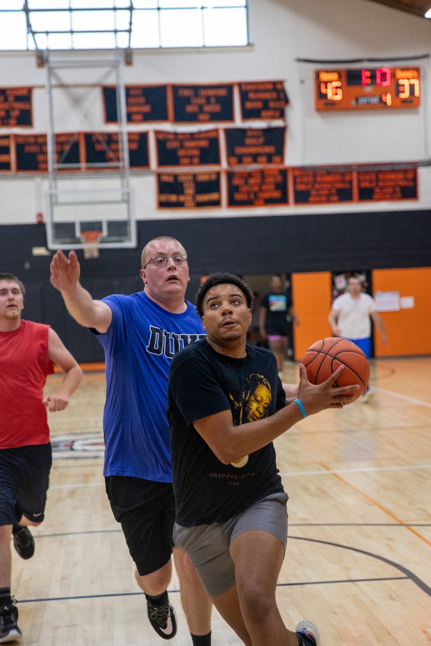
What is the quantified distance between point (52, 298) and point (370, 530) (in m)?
13.0

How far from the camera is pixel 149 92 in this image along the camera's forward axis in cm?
1668

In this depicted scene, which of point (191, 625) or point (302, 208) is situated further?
point (302, 208)

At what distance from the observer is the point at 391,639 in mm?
3160

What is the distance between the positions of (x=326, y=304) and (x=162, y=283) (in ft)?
47.7

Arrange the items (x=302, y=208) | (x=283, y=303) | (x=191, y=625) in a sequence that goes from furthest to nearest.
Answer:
(x=302, y=208), (x=283, y=303), (x=191, y=625)

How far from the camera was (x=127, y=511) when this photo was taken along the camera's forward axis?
10.0 ft

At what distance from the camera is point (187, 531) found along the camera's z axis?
7.98 feet

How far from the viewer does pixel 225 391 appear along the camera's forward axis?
2.35 meters

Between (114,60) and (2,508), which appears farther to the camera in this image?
(114,60)

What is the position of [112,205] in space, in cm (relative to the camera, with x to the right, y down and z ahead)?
(-218, -250, 1484)

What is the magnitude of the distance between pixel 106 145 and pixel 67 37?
8.47 ft

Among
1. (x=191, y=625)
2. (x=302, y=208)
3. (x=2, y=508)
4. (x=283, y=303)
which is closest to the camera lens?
(x=191, y=625)

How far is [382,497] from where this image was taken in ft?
18.7

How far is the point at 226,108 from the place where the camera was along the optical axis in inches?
665

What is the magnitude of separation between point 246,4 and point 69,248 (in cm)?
729

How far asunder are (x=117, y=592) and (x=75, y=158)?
45.5 ft

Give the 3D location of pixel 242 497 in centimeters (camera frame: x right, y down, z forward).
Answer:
(9, 60, 239)

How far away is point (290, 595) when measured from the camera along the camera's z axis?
3730mm

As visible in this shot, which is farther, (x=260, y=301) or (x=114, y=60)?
(x=260, y=301)

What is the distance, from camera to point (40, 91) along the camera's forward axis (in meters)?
16.5

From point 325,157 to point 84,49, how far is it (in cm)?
621

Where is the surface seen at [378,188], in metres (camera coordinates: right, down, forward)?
(4.02, -3.31, 17.37)
